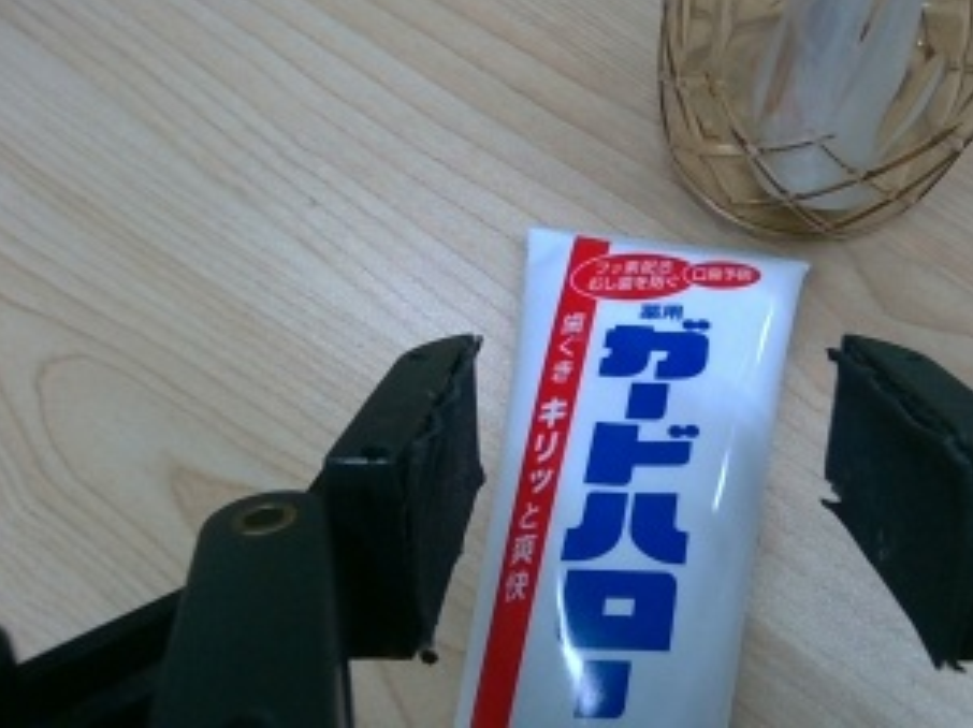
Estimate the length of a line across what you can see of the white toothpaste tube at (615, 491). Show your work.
True size: about 4.5 cm
Endpoints: (499, 474), (757, 513)
Apparent size = sqrt((757 - 499)^2 + (513 - 474)^2) = 261 px
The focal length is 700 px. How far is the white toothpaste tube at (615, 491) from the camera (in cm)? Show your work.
Distance = focal length * true size / apparent size = 700 * 4.5 / 261 = 12.1 cm
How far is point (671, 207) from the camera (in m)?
0.167
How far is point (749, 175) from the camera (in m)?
0.147
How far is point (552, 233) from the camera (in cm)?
15.3
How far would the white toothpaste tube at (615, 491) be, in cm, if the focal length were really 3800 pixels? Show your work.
Distance = focal length * true size / apparent size = 3800 * 4.5 / 261 = 65.5 cm
